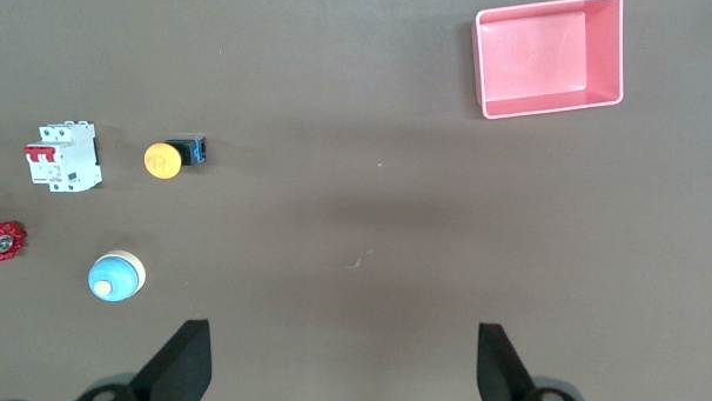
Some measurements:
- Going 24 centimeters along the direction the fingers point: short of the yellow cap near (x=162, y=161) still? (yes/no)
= yes
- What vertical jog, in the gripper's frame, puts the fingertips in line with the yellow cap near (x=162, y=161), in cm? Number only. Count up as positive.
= 3.0
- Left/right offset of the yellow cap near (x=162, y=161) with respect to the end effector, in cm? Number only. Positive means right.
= -21.7
